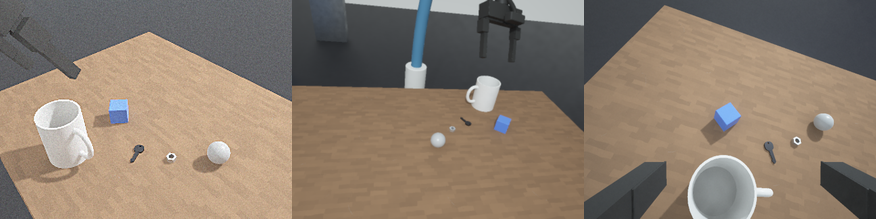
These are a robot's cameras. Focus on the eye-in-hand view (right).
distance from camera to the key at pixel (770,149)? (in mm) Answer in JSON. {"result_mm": 300}
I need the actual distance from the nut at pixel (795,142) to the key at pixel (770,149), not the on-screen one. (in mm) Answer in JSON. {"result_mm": 60}
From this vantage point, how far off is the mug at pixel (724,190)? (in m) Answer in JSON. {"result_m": 0.250}
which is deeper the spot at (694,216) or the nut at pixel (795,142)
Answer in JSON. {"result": "nut at pixel (795,142)"}
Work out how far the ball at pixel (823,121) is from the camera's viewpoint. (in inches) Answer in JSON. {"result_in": 12.7}
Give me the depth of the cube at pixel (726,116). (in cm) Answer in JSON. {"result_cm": 27.9}
